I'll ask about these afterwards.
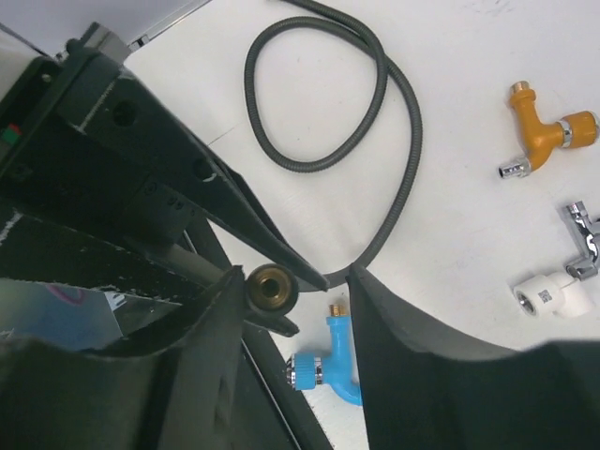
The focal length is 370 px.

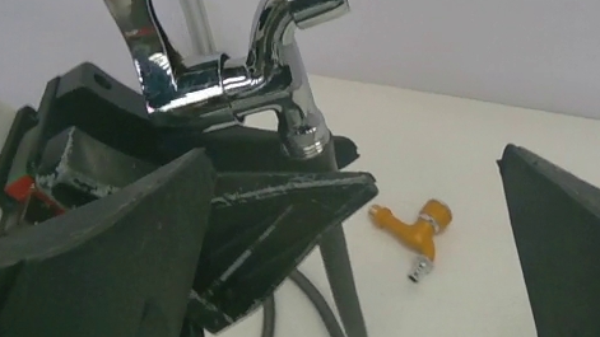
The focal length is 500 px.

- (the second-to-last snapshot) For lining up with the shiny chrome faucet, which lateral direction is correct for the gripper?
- right
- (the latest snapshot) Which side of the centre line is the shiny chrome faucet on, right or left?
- left
